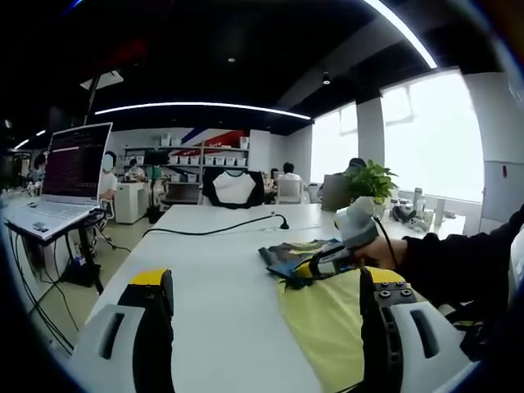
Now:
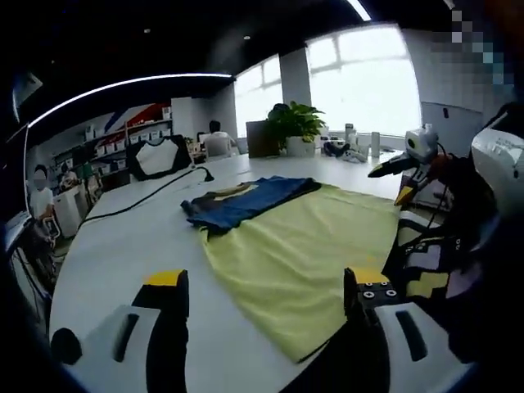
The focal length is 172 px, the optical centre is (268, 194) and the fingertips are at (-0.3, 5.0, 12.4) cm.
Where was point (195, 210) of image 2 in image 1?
[272, 260]
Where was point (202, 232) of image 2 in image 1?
[280, 284]
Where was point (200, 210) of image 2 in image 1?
[277, 259]
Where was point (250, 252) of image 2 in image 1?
[318, 310]
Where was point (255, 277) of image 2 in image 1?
[320, 333]
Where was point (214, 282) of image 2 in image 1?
[285, 330]
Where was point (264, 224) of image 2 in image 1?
[333, 287]
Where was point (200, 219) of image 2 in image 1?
[277, 270]
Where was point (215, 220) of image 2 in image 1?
[291, 274]
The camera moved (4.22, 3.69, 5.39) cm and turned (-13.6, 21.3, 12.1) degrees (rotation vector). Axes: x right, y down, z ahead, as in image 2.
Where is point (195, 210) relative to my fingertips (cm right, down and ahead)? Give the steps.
Same point in image 1: (272, 260)
Lens distortion: too large to triangulate
Estimated depth ≈ 33.6 cm
Right of the camera ≈ -15.2 cm
Down from the camera ≈ 3.4 cm
From the fingertips = (right, down, depth) - fingertips = (-15.2, 3.4, 33.6) - (-0.3, 5.0, 12.4) = (-14.9, -1.6, 21.2) cm
Between the fingers? no
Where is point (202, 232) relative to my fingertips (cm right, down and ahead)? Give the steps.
Same point in image 1: (280, 284)
Lens distortion: too large to triangulate
Estimated depth ≈ 25.5 cm
Right of the camera ≈ -10.4 cm
Down from the camera ≈ 6.0 cm
From the fingertips = (right, down, depth) - fingertips = (-10.4, 6.0, 25.5) - (-0.3, 5.0, 12.4) = (-10.1, 1.0, 13.1) cm
Between the fingers? no
